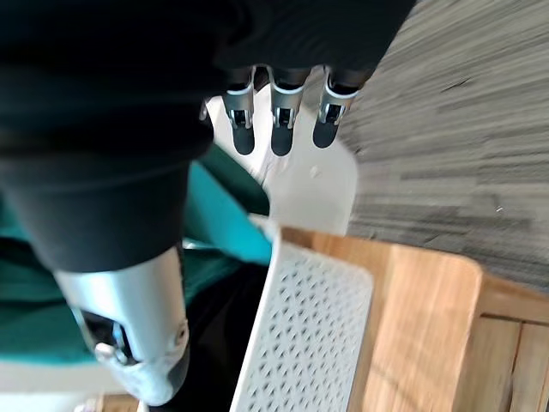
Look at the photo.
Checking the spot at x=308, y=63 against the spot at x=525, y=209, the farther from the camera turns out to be the spot at x=525, y=209.
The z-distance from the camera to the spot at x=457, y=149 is 0.811 metres.
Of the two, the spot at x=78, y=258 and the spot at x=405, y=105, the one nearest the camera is the spot at x=78, y=258.
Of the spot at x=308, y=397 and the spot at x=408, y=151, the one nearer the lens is the spot at x=308, y=397.
